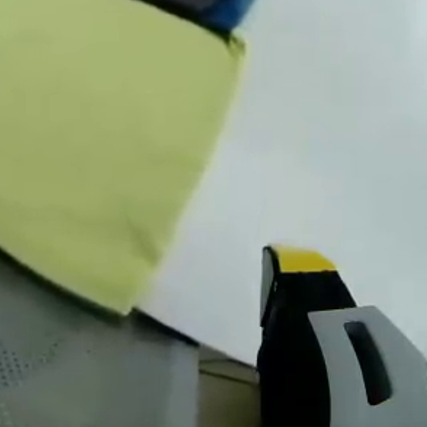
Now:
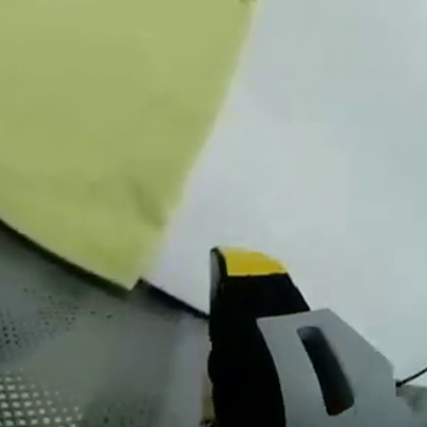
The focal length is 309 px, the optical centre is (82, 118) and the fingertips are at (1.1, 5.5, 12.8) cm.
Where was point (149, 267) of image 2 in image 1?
[144, 296]
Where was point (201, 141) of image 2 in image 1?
[193, 184]
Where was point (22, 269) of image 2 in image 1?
[19, 297]
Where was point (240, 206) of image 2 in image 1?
[229, 243]
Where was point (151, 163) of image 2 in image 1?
[147, 203]
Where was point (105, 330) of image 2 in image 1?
[98, 358]
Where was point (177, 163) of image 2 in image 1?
[170, 204]
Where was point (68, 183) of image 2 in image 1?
[68, 218]
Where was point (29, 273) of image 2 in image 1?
[26, 301]
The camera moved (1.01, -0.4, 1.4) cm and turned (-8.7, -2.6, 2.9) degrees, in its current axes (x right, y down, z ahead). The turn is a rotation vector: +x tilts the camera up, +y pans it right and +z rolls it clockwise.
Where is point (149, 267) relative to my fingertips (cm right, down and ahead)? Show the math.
In image 1: (144, 296)
Lens distortion: too large to triangulate
Estimated depth ≈ 14.8 cm
Right of the camera ≈ 3.6 cm
Down from the camera ≈ 7.9 cm
Offset = (right, down, depth) − fingertips = (3.6, 7.9, 14.8) − (1.1, 5.5, 12.8) = (2.5, 2.4, 2.0) cm
If I closed now, would that point be between the fingertips? no
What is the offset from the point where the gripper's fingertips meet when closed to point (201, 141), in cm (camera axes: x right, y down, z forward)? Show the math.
In image 1: (193, 184)
Lens distortion: too large to triangulate
Estimated depth ≈ 17.0 cm
Right of the camera ≈ 6.9 cm
Down from the camera ≈ 1.4 cm
Offset = (right, down, depth) − fingertips = (6.9, 1.4, 17.0) − (1.1, 5.5, 12.8) = (5.8, -4.1, 4.2) cm
If I closed now, would that point be between the fingertips? no
